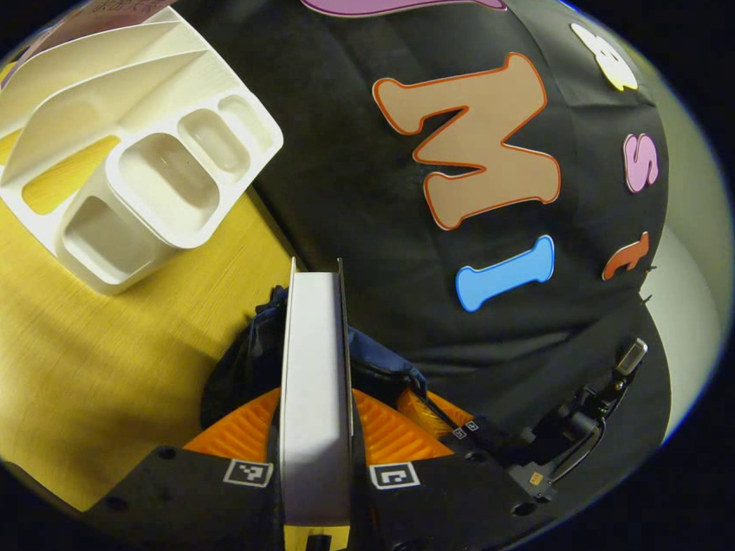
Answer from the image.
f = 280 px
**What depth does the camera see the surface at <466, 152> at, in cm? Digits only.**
40.4

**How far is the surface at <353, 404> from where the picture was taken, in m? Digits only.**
0.112

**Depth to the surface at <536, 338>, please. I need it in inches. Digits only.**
30.0

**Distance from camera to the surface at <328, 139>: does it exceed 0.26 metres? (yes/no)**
Yes.

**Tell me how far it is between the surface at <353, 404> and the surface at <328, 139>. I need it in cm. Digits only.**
43.0

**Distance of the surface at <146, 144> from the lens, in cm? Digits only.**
13.0

